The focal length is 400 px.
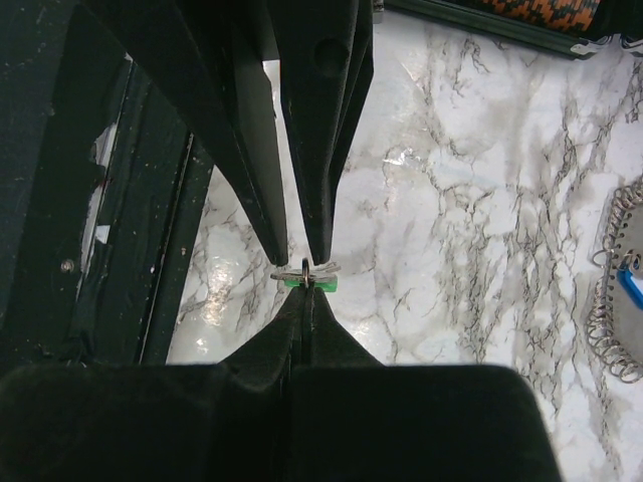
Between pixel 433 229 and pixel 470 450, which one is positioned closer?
pixel 470 450

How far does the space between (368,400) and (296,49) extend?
7.9 centimetres

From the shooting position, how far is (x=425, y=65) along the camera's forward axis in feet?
1.146

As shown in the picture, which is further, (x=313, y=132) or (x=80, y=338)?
(x=80, y=338)

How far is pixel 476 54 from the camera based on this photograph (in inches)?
13.74

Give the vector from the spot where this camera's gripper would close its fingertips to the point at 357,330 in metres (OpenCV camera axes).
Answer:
(0.035, 0.059, 0.203)

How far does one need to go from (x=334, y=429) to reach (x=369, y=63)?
0.468 feet

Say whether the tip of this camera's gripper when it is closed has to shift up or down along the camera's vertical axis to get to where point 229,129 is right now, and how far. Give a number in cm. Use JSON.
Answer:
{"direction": "up", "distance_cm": 5.0}

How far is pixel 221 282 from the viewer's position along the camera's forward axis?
1.154ft

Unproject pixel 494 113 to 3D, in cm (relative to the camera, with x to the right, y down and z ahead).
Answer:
(15.2, -11.5, 35.0)

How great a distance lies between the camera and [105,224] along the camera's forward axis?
35.1cm

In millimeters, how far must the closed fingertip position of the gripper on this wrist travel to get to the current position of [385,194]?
220

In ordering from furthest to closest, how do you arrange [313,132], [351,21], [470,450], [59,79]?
[59,79], [313,132], [351,21], [470,450]

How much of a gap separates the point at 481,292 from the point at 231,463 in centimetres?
34.2

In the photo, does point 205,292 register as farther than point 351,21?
Yes

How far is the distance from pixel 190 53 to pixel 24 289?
36.3 cm

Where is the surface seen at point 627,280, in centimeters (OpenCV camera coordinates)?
(26.8, 3.3, 34.4)

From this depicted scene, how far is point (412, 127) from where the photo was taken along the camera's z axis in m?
0.350

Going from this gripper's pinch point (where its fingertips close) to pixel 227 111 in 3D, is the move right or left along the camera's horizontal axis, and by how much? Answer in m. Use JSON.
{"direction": "left", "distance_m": 0.019}

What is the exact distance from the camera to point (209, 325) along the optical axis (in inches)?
13.88

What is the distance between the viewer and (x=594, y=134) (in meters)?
0.350

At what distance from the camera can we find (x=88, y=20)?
1.136ft

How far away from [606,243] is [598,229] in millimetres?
14

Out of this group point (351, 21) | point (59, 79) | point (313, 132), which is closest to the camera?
point (351, 21)

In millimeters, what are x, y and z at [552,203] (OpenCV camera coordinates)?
(204, -36, 351)

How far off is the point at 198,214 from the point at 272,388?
1.047ft

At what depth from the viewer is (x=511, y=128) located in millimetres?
350
